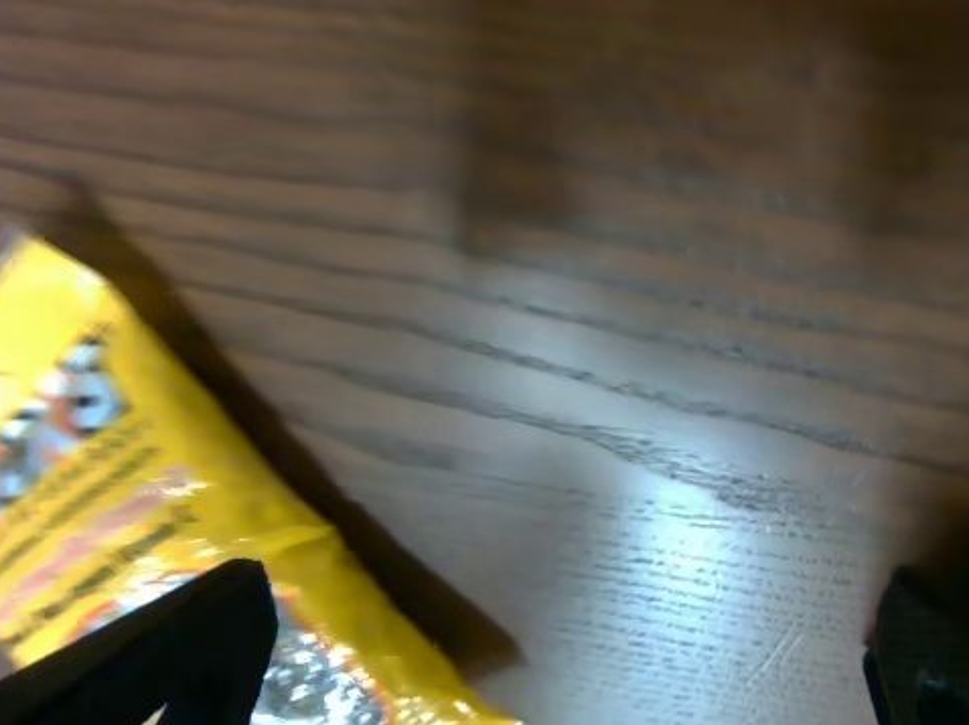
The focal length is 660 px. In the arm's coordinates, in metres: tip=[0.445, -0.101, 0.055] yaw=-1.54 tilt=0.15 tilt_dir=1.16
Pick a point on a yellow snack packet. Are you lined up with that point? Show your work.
Yellow snack packet: at (98, 489)
Going straight down, the gripper lands at: (599, 413)
Error right in the image: about -0.116 m
Error up in the image: about -0.018 m
Image right, in the arm's axes = (cos(yaw), sin(yaw)) = (cos(-1.54), sin(-1.54)) = (0.031, -1.000)
Image up, in the arm's axes = (-sin(yaw), cos(yaw)) = (1.000, 0.031)
Move = error right * image right + error up * image up = -0.116 * (0.031, -1.000) + (-0.018) * (1.000, 0.031) = (-0.022, 0.115) m
Target = tip + move = (0.445, -0.101) + (-0.022, 0.115) = (0.423, 0.014) m
Length of the move = sqrt((-0.022)^2 + 0.115^2) = 0.117 m
Lined up (within 0.02 m)? 0.117 >= 0.02, so no
